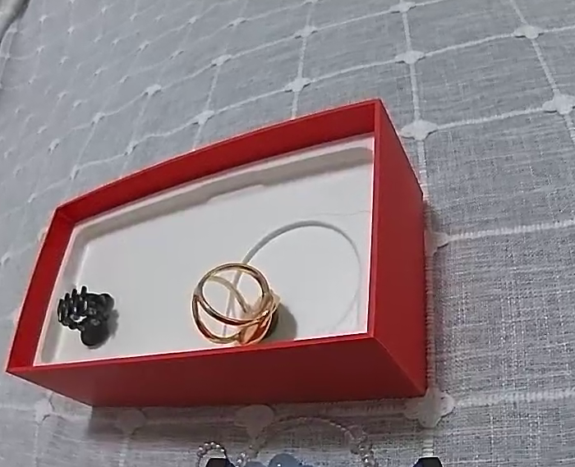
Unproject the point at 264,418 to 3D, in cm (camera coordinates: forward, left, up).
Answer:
(19.2, 1.0, -7.3)

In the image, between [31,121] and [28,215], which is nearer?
[28,215]

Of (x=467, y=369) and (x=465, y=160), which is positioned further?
(x=465, y=160)

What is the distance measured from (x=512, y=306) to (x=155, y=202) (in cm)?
16.0

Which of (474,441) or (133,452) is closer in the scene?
(474,441)

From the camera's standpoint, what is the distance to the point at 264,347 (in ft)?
0.46

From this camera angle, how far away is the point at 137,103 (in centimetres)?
43.1

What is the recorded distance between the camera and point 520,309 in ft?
0.54

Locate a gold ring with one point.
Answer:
(233, 305)

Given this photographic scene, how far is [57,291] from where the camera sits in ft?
0.78

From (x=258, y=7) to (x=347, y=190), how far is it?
33.0 centimetres

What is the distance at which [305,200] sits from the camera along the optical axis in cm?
19.4

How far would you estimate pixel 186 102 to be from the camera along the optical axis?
381 mm

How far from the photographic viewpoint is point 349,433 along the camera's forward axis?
16.7 cm

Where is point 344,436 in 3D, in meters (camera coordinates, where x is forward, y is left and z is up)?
(0.170, -0.020, -0.072)

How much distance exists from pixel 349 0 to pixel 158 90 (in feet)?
0.58

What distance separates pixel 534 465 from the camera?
131 millimetres

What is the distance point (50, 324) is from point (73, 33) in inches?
27.18
